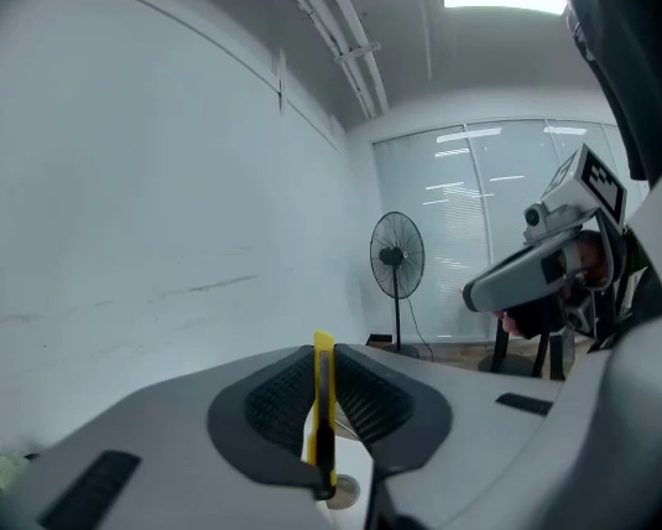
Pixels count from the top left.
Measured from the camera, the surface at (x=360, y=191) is 2050 mm away.
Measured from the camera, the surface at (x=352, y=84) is 1327 mm away.
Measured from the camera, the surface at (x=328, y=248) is 1337 mm away.
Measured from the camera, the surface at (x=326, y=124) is 1514 mm away.
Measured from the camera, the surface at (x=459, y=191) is 1653 mm away.
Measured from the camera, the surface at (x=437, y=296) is 1869 mm away.
